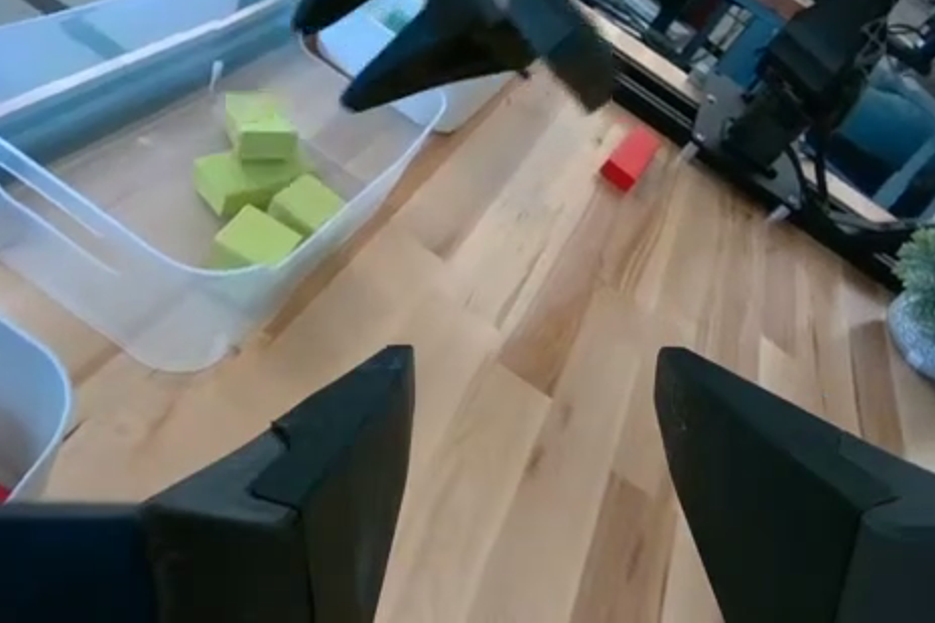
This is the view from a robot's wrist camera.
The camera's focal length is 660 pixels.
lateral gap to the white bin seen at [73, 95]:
203 millimeters to the left
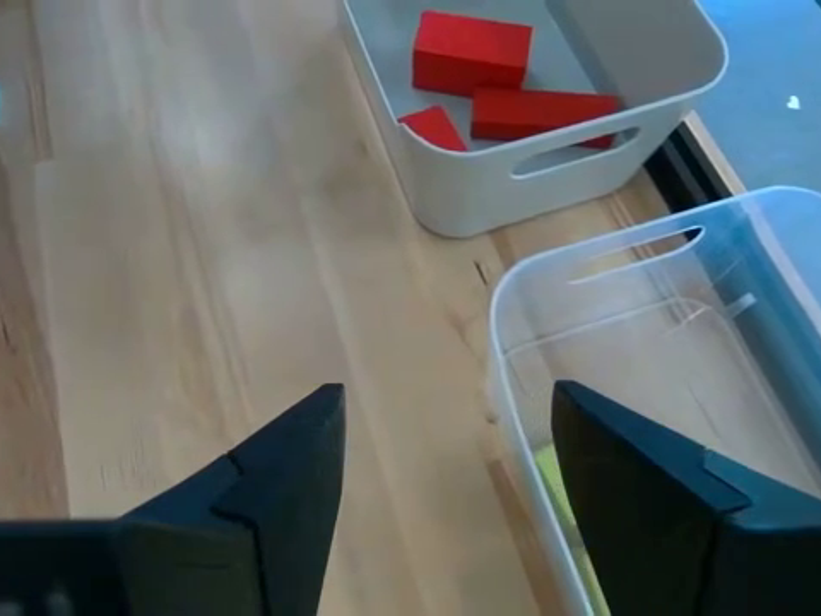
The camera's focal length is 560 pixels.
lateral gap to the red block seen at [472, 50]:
26 millimeters to the right
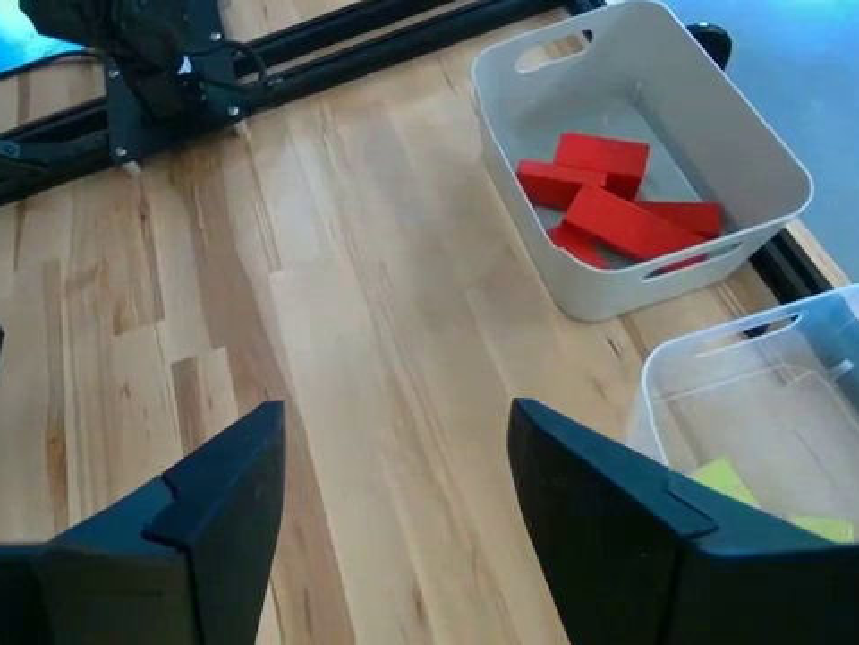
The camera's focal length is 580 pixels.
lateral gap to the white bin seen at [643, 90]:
210 millimeters to the right
